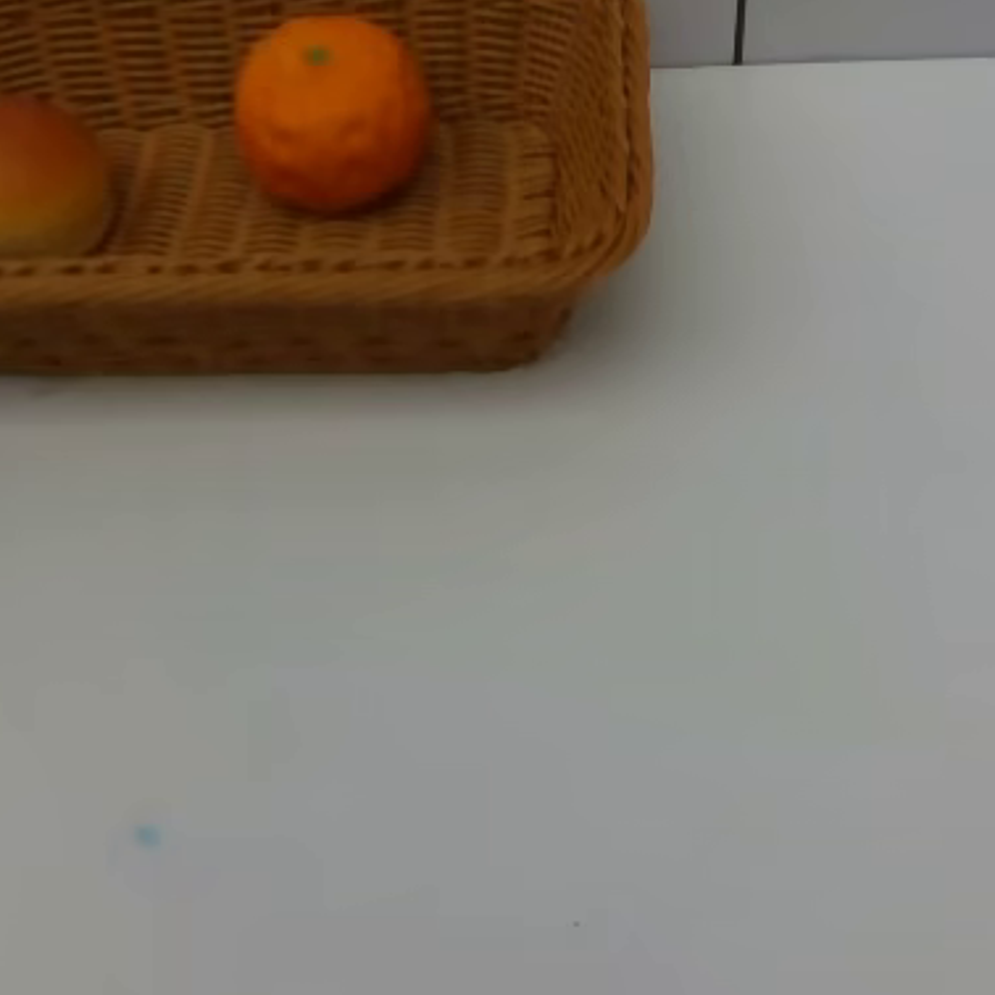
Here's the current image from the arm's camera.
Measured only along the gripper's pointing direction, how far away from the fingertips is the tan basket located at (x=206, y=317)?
To be level with the tan basket located at (x=206, y=317), the gripper must still advance 402 millimetres.
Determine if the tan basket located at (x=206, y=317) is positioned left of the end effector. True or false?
True
